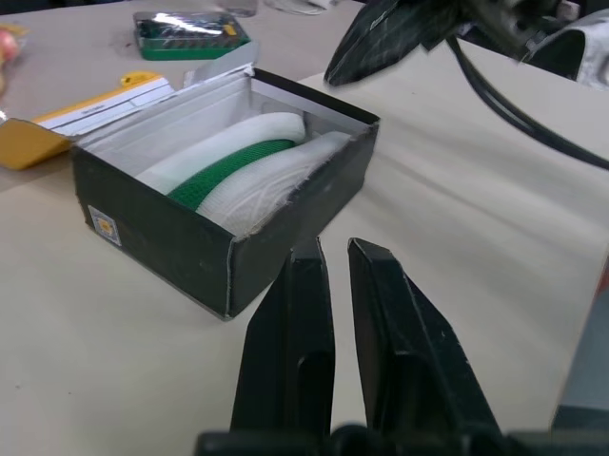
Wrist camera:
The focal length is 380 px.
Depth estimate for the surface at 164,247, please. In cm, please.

Approximately 21.3 centimeters

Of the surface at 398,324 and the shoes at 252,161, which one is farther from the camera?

The shoes at 252,161

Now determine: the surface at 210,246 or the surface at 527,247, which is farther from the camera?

The surface at 527,247

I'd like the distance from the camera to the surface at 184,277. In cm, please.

Approximately 21.9 centimeters

